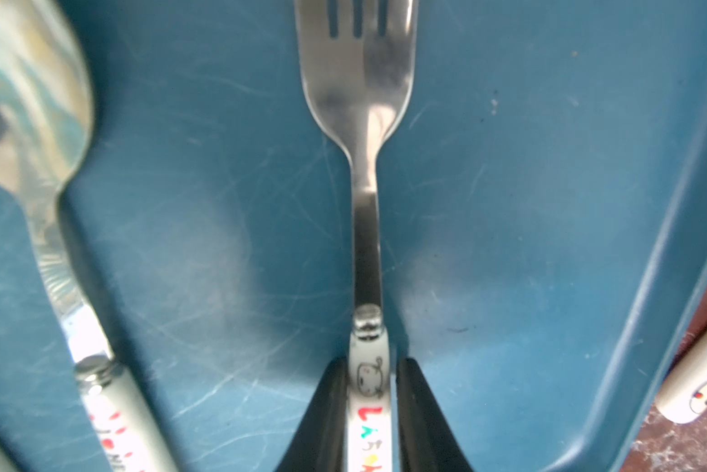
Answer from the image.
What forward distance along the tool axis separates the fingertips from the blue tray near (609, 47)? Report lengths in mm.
18mm
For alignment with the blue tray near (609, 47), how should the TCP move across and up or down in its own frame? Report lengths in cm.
right 5.7cm, up 8.5cm
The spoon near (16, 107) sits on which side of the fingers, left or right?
left
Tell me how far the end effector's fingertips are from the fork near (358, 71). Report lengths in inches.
3.2in
